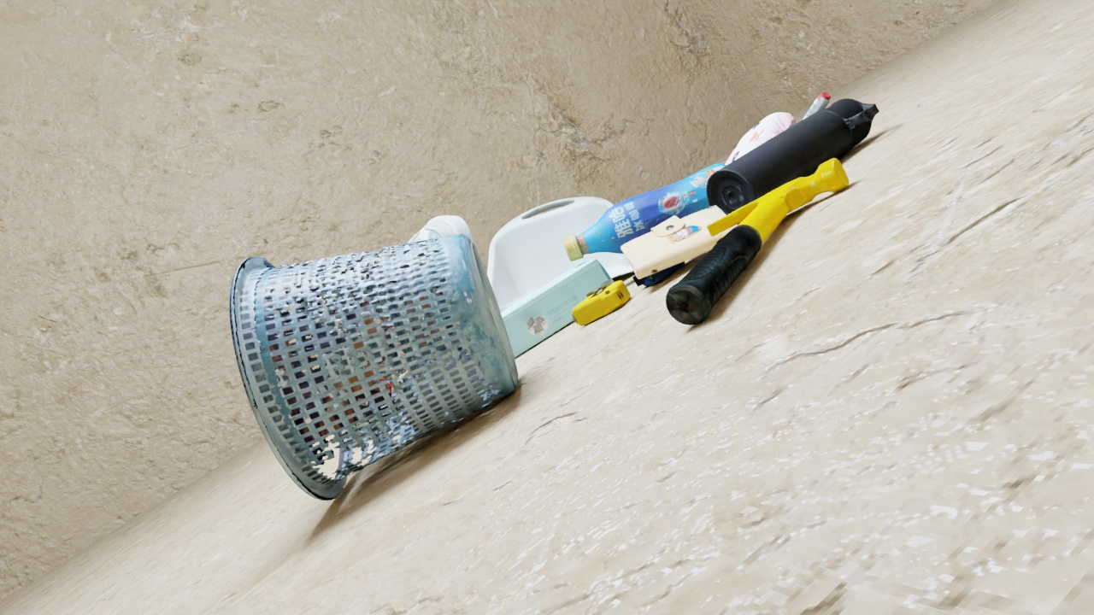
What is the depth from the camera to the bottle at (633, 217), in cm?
96.0
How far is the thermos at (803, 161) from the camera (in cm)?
90.3
